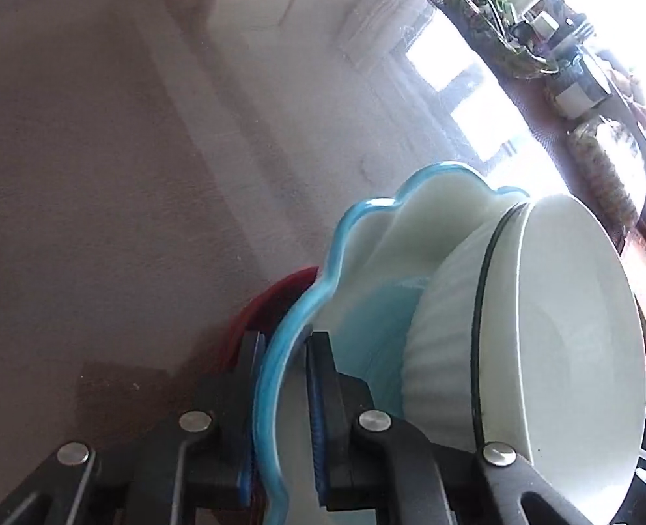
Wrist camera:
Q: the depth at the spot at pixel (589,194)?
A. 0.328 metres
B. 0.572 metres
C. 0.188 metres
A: B
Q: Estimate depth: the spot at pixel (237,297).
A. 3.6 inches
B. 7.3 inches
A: B
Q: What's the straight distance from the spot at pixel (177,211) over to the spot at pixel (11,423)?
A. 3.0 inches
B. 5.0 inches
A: B
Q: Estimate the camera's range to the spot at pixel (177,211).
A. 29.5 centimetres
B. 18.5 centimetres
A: B
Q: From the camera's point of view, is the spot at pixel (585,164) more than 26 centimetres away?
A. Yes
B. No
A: A
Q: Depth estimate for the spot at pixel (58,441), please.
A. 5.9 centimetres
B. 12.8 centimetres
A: B
